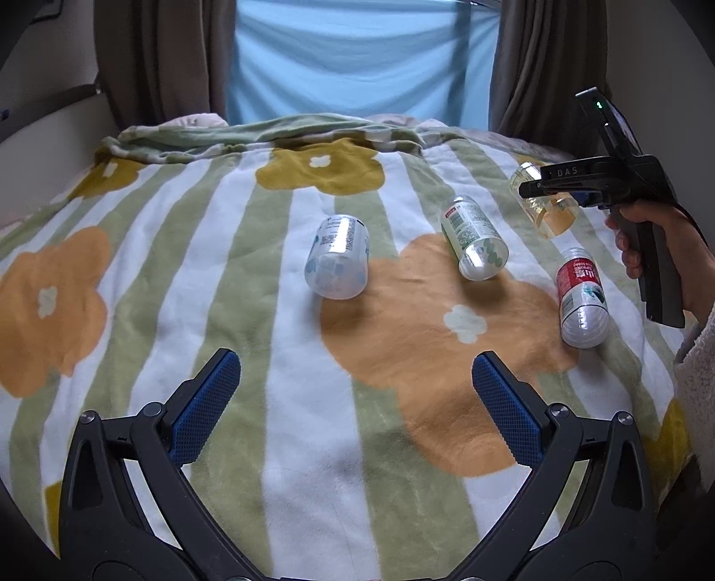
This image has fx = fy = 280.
Estimate the camera's range to the green-and-white label at 467,223. Tell me briefly. The green-and-white label at 467,223 sits 29.7 cm from the camera.
How far does the camera sit from the red label at 581,296? Tell me briefly. The distance from the camera to the red label at 581,296 is 21.4 cm.
What is the distance between the camera and the spot at pixel 499,59? Tell me briefly. The spot at pixel 499,59 has a depth from the camera of 72.6 cm.
The red label at 581,296 and the white-and-blue label at 341,237: distance? Tell me briefly. The red label at 581,296 and the white-and-blue label at 341,237 are 25.9 cm apart.
From where the camera is, is the spot at pixel 376,93 the more distant one compared to the cup at 547,210? Yes
